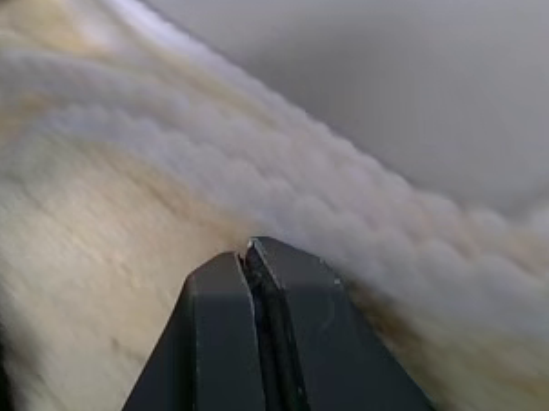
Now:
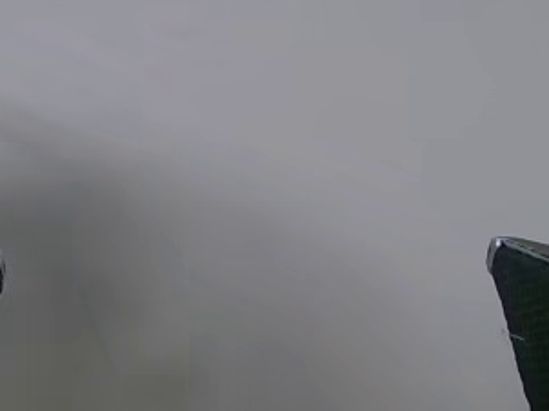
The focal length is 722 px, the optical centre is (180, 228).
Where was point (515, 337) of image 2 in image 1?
on the gripper
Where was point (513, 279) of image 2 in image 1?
on the gripper
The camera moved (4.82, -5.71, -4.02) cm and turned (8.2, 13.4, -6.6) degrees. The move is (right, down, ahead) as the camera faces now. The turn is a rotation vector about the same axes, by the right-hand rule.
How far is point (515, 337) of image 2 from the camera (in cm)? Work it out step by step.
Match in image 1: it moves with the camera, so can't triangulate
Estimated depth: about 9.7 cm
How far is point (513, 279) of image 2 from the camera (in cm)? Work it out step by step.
Match in image 1: it moves with the camera, so can't triangulate
Estimated depth: about 9.7 cm
